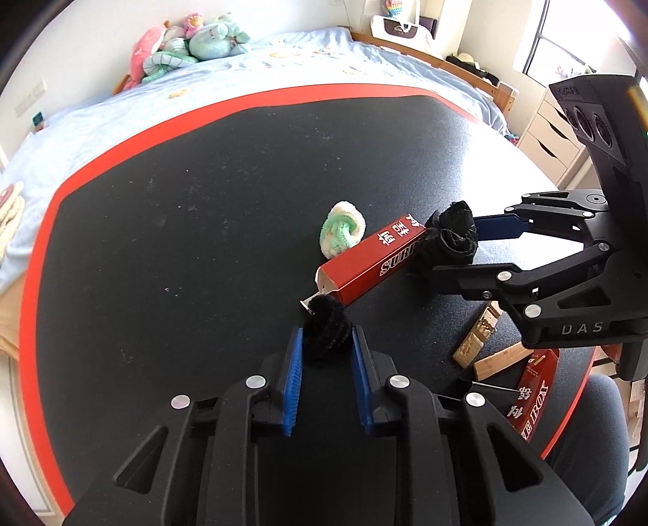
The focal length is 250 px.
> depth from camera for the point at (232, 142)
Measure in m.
0.214m.
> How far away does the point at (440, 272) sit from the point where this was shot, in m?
0.128m.
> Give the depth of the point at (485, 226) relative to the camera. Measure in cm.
14.7cm.
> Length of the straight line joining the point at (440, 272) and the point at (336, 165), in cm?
13.1cm.
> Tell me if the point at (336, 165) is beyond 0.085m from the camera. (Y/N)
Y.
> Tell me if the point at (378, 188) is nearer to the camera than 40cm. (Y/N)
Y.
